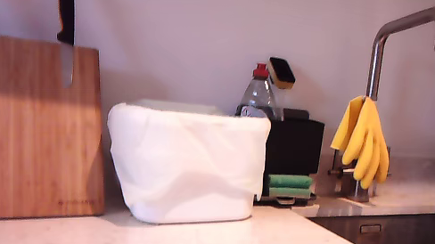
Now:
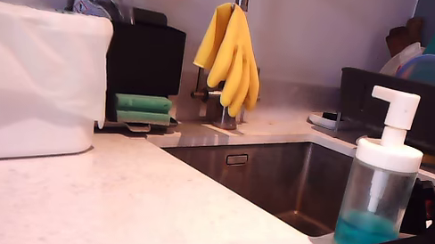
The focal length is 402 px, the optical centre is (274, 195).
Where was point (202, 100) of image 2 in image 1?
[338, 177]
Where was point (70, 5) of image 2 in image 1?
[239, 111]
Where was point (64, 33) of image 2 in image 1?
[238, 131]
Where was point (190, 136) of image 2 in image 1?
[327, 208]
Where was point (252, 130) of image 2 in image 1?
[384, 202]
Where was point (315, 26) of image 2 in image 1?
out of view
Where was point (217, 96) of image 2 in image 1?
[351, 173]
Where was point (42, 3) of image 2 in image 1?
[220, 111]
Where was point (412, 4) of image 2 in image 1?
out of view
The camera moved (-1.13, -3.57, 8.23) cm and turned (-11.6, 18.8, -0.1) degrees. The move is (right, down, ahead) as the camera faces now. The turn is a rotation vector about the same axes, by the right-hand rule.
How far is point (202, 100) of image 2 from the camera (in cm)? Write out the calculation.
Same point in image 1: (338, 177)
Lens distortion: small
Corrected for the turn = (338, 177) rotated by (11.6, -18.8, 0.1) degrees = (204, 93)
Shift in y = 93 - 100 = -7 px, too small to triangulate
Depth by eye ≈ 89.7 cm
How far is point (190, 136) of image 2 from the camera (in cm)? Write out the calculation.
Same point in image 1: (327, 208)
Lens distortion: small
Corrected for the turn = (327, 208) rotated by (11.6, -18.8, 0.1) degrees = (193, 125)
Shift in y = 125 - 136 = -11 px
Pixels from centre = 125 - 195 = -70 px
Depth = (focal length × move down - pixels from centre × move ahead) / shift = (402 × (-3.57) - (-70) × 8.23) / (-11) = (-1435.14 - (-576.1)) / (-11) = -859.04 / (-11) = 78.1 cm
